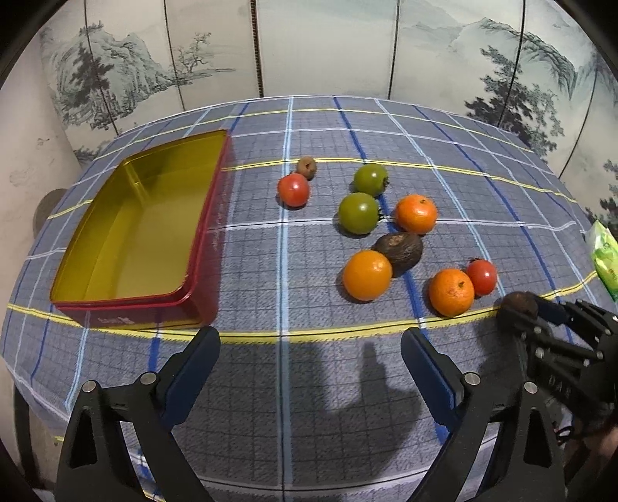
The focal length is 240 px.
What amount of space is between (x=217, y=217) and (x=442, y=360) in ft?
0.627

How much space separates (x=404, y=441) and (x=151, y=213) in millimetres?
333

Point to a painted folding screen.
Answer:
(328, 46)

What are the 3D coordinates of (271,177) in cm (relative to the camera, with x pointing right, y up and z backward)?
(-4.4, 10.0, -26.7)

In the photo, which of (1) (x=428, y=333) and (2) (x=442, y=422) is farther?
(1) (x=428, y=333)

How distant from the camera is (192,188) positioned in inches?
10.29

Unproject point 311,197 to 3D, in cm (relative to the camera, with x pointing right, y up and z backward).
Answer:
(0.3, 6.7, -24.4)

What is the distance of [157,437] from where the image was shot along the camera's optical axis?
4.0 centimetres

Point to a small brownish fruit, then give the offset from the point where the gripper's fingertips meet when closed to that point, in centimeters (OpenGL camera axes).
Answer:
(306, 167), offset (-0.2, 13.8, -11.8)

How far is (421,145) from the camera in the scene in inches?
12.91

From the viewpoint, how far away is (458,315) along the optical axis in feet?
0.533

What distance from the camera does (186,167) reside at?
0.883 ft

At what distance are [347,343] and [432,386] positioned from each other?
86 millimetres

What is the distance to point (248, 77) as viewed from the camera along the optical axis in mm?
687

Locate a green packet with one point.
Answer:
(605, 258)

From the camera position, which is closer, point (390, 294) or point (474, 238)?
point (390, 294)

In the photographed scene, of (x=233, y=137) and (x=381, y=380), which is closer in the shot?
(x=381, y=380)

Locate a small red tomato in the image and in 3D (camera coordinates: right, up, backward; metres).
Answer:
(482, 276), at (0.141, -0.013, -0.156)

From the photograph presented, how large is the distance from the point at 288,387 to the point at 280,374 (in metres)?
0.010

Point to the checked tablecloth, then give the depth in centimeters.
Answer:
(281, 386), 13.9 centimeters

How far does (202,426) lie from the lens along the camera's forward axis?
0.119 meters

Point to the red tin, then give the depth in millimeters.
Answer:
(192, 285), 134 millimeters

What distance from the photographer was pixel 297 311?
171mm
